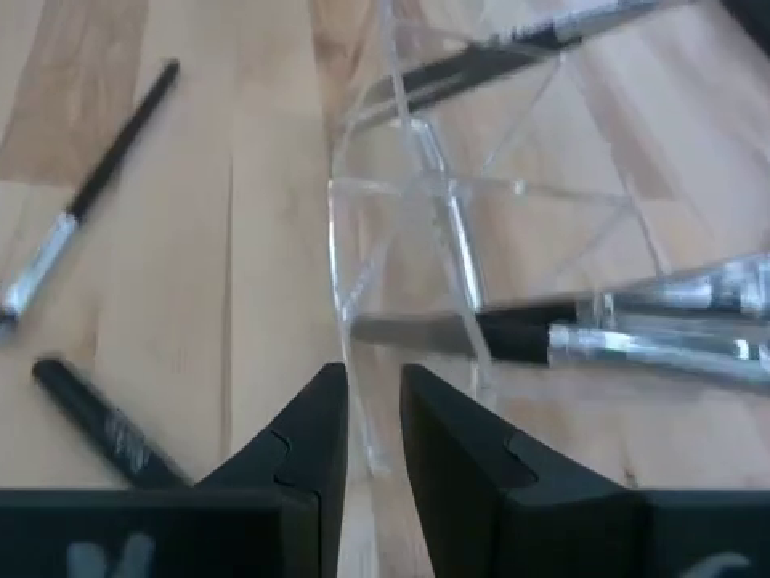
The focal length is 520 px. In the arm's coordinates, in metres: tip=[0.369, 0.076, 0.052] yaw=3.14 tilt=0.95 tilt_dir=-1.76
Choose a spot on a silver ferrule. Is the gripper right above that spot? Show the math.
Silver ferrule: at (737, 360)
Spot straight below the gripper: (302, 463)
Error right in the picture ≈ 0.069 m
Error up in the picture ≈ 0.001 m
Picture right, in the arm's axes = (cos(yaw), sin(yaw)) = (cos(3.14), sin(3.14)) = (-1.000, 0.002)
Picture up, in the arm's axes = (-sin(yaw), cos(yaw)) = (-0.002, -1.000)
Move = error right × picture right + error up × picture up = 0.069 × (-1.000, 0.002) + 0.001 × (-0.002, -1.000) = (-0.069, -0.001) m
Goal = tip + move = (0.369, 0.076) + (-0.069, -0.001) = (0.300, 0.075) m
Distance to move = √((-0.069)² + (-0.001)²) = 0.069 m
Lined up (within 0.02 m)? 0.069 ≥ 0.02, so no
